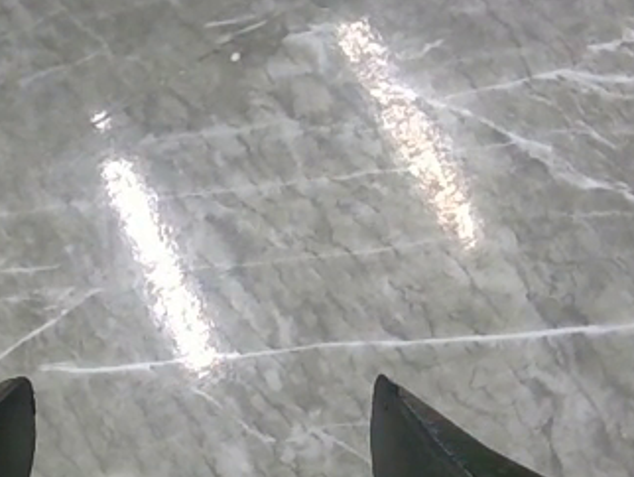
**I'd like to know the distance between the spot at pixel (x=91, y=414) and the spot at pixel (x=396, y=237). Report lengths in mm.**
161 mm

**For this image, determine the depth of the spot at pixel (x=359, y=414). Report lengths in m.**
0.325 m

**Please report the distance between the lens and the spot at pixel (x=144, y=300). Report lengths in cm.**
35.3 cm

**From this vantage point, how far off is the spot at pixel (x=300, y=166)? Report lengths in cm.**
35.2 cm

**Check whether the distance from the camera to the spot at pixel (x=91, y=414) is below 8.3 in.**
No

